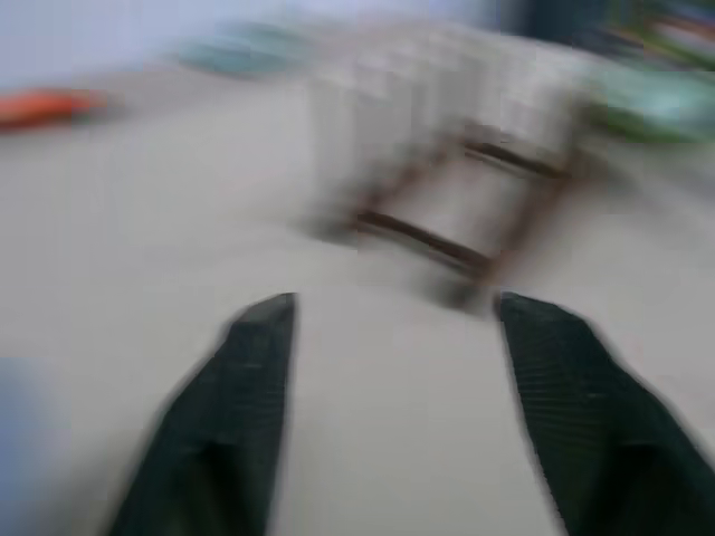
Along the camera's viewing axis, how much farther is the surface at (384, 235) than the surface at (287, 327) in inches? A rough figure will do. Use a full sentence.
Seen from the camera, the surface at (384, 235) lies further off than the surface at (287, 327) by about 8in.

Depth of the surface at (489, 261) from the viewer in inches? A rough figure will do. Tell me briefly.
The camera is separated from the surface at (489, 261) by 10in.

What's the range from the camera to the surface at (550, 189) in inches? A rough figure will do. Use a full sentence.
The estimated depth of the surface at (550, 189) from the camera is 14in.

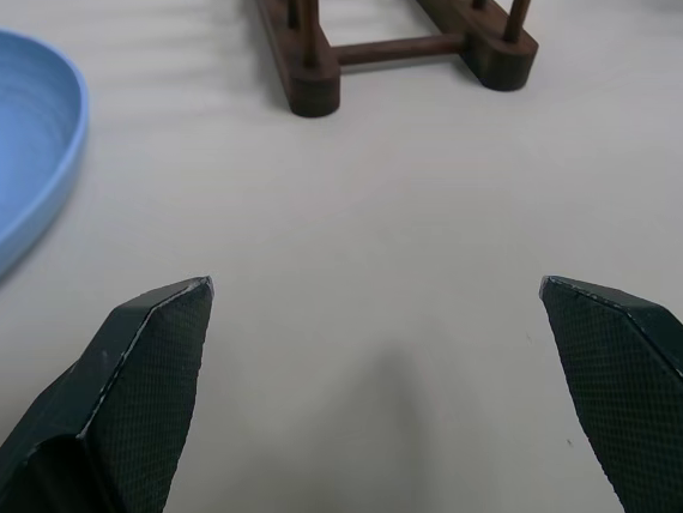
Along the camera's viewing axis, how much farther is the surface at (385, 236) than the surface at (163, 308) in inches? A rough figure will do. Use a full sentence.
Seen from the camera, the surface at (385, 236) lies further off than the surface at (163, 308) by about 3in.

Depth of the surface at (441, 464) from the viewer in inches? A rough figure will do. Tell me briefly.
The camera is separated from the surface at (441, 464) by 4in.

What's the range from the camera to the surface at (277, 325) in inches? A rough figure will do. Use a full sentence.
The estimated depth of the surface at (277, 325) from the camera is 5in.

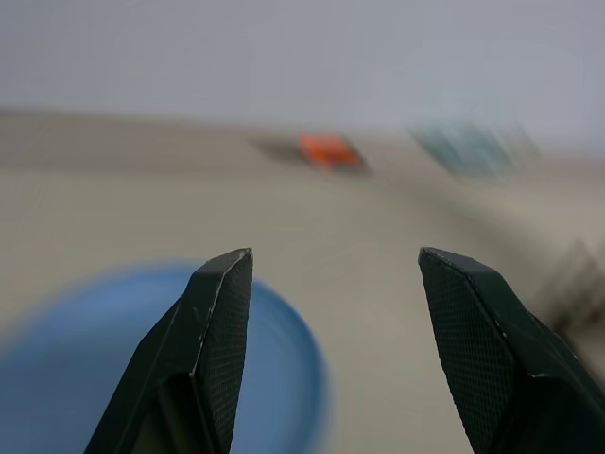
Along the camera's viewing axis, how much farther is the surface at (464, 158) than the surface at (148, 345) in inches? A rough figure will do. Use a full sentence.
Seen from the camera, the surface at (464, 158) lies further off than the surface at (148, 345) by about 27in.

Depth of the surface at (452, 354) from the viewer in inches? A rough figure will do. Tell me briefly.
The camera is separated from the surface at (452, 354) by 3in.

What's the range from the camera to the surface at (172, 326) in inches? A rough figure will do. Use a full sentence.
The estimated depth of the surface at (172, 326) from the camera is 3in.

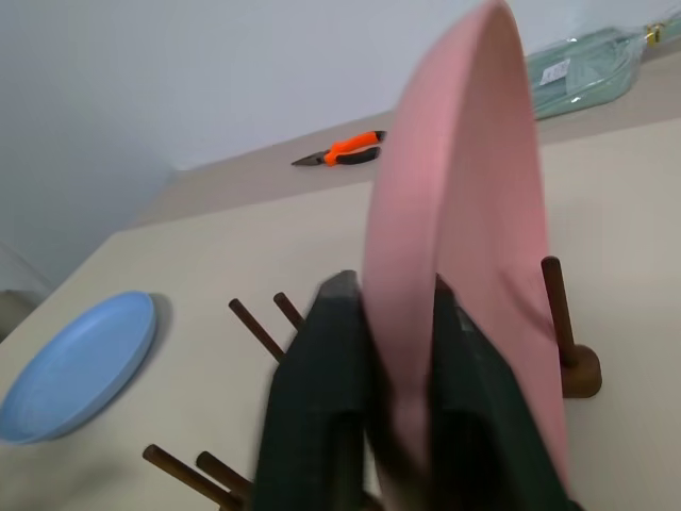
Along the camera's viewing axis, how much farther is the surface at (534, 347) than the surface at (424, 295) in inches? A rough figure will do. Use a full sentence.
Seen from the camera, the surface at (534, 347) lies further off than the surface at (424, 295) by about 5in.

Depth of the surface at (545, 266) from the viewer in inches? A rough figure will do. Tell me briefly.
The camera is separated from the surface at (545, 266) by 7in.

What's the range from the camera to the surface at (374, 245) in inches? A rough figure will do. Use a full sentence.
The estimated depth of the surface at (374, 245) from the camera is 3in.

